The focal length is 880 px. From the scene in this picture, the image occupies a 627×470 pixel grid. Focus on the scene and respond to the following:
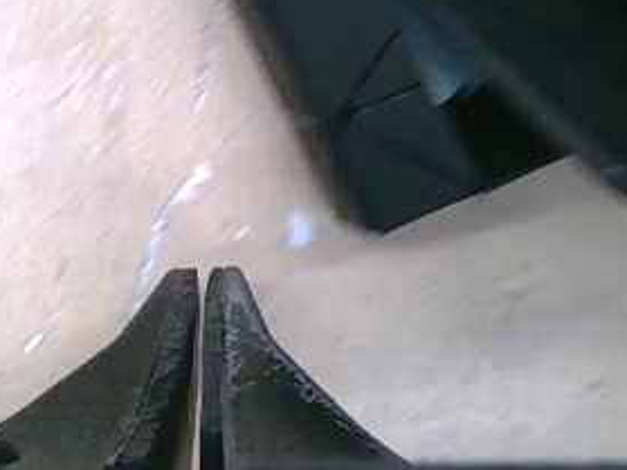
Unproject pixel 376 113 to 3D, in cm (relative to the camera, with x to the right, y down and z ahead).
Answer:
(0.9, -1.8, 13.1)

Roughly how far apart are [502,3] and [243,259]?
0.220 ft

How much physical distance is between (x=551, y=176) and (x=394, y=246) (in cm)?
3.4

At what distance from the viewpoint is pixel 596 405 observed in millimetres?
181

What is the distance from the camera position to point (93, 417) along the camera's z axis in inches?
3.30

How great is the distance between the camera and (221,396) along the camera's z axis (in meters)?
0.090

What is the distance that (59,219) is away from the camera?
0.157 m

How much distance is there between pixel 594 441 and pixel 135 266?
97mm

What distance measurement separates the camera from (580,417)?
18.1cm

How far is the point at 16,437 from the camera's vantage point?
78mm

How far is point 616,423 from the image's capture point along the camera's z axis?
0.598 feet

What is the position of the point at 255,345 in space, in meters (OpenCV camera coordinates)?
(-0.007, 0.013, 0.106)

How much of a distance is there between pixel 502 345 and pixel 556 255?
0.80 inches

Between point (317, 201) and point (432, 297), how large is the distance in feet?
0.096

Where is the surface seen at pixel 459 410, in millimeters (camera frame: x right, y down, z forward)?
(28, 33, 176)

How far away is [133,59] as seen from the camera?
0.509 ft

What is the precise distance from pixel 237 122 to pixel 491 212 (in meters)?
0.052

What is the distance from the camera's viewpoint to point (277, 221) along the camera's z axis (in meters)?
0.164
